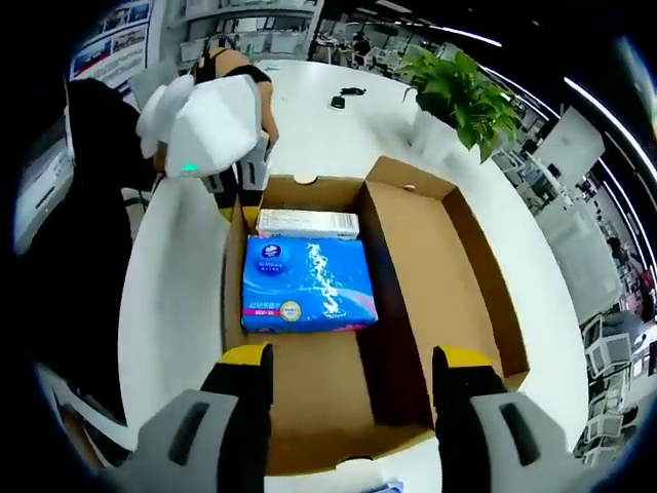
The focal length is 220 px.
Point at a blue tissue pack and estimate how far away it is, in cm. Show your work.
Position in the image: (306, 286)
Opposite edges: (242, 283), (371, 283)
Size in the image = 371 - 242 = 129 px
Actual size ≈ 13.0 cm
Distance from the camera = focal length · actual size / size in the image = 220 · 13.0 / 129 = 22.2 cm
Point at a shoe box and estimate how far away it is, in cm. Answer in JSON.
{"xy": [452, 257], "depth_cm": 25.7}
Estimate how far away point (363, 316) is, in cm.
20.4
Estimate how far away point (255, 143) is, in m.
0.14
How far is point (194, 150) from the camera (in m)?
0.10
